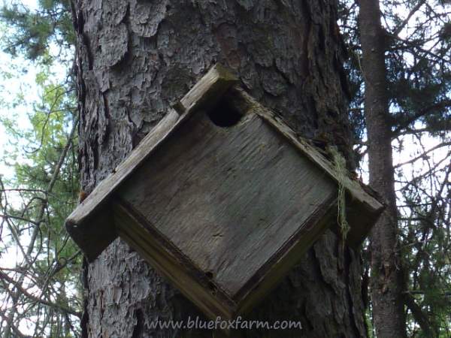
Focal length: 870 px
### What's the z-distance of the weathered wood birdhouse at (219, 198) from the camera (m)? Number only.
0.945

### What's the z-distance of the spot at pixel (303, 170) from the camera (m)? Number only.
0.955

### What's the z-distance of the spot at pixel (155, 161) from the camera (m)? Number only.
0.964

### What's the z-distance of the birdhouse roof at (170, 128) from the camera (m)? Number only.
0.957

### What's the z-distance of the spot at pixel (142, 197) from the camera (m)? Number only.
0.950

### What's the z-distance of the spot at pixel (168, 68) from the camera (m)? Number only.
1.090

